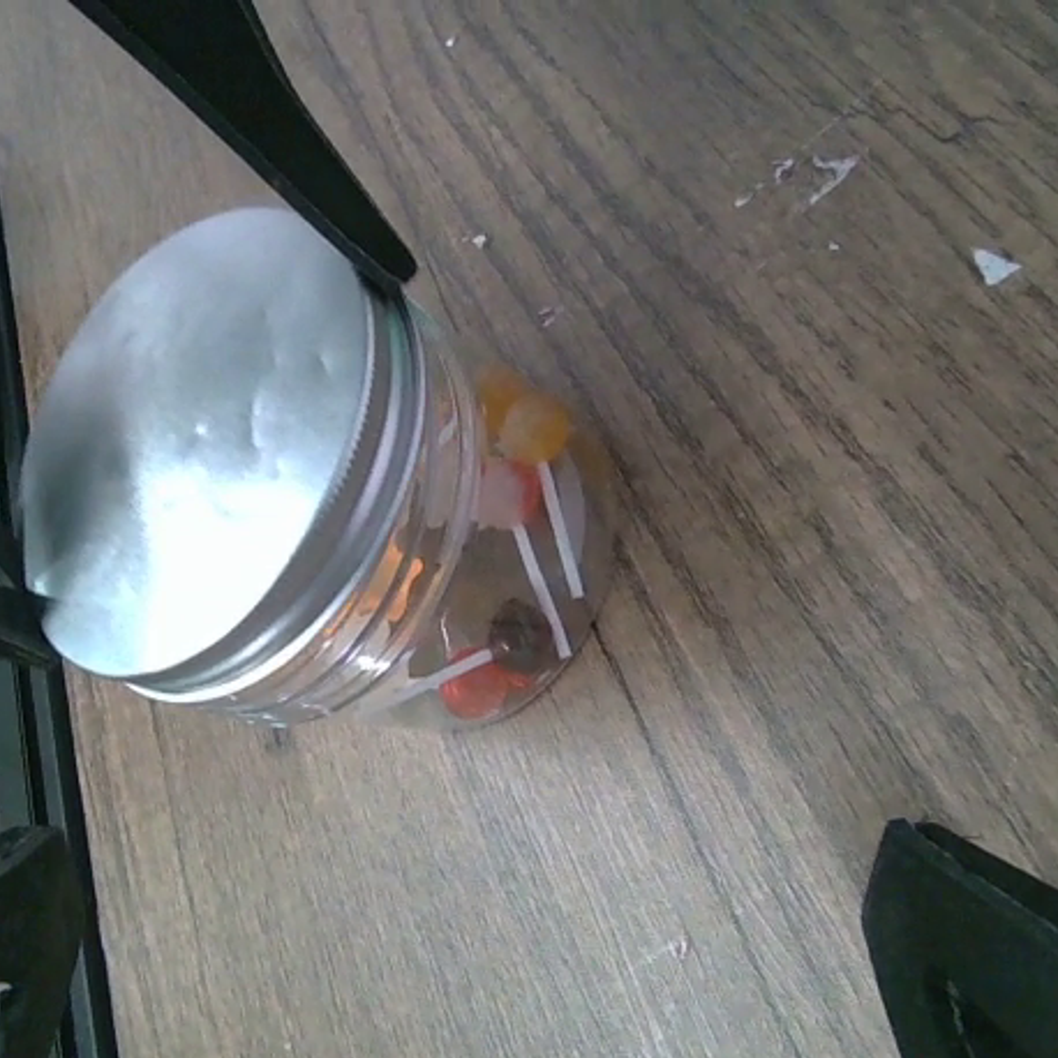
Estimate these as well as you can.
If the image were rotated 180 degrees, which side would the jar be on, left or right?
right
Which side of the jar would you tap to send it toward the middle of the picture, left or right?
left
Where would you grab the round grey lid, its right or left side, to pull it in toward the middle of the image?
right
